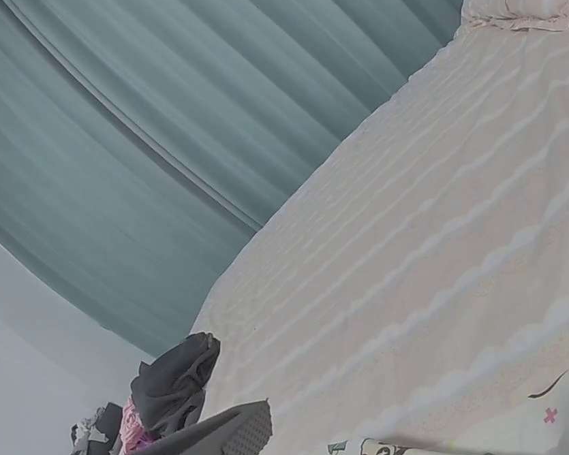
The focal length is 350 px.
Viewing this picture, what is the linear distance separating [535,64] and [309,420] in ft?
1.665

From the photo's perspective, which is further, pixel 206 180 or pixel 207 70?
pixel 206 180

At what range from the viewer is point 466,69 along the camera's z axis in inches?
23.64

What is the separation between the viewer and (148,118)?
5.679ft

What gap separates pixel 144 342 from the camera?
266.3 cm

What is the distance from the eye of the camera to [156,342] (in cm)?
262.5

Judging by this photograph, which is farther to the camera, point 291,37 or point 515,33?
point 291,37

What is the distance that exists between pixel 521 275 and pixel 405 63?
138.3 cm

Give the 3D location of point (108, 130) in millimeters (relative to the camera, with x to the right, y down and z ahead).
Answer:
(-917, -472, 1811)

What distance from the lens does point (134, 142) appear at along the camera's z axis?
180.9 centimetres

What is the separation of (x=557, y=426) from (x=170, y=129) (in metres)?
1.842

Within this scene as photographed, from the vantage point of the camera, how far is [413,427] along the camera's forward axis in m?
0.202

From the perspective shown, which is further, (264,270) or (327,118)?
(327,118)

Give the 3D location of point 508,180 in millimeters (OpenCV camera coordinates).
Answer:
(194, -44, 267)

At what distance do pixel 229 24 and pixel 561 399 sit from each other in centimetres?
165.5

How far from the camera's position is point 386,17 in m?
1.266

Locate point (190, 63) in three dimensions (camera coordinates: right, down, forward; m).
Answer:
(-0.449, -0.706, 1.556)

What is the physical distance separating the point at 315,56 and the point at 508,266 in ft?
4.641

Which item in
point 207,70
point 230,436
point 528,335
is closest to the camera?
point 230,436

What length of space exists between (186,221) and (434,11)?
1.575 meters

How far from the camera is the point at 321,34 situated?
136.6cm

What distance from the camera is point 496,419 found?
149 mm

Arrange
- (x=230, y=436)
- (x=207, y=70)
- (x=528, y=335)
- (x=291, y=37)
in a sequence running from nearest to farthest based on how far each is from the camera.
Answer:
(x=230, y=436)
(x=528, y=335)
(x=291, y=37)
(x=207, y=70)
